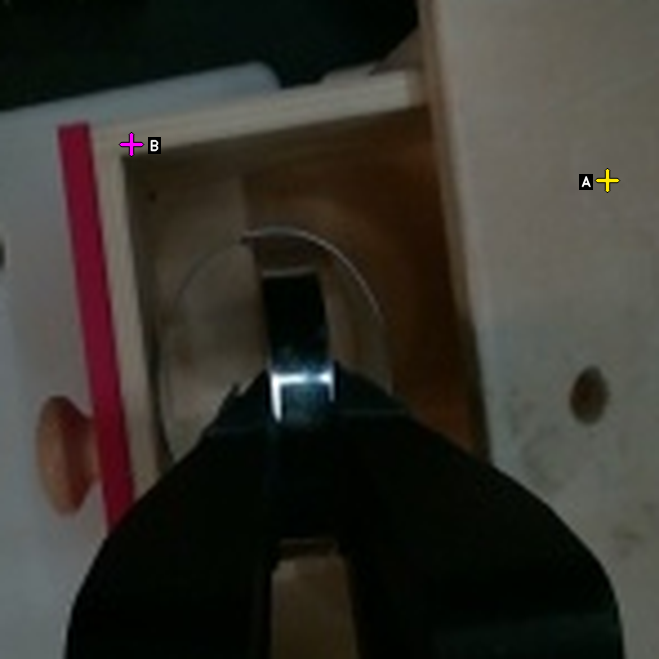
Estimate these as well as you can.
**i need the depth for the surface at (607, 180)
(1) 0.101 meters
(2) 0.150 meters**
2

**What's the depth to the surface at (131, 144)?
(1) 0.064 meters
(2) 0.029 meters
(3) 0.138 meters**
3

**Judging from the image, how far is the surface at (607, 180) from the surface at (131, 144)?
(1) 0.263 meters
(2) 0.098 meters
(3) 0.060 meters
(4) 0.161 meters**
2

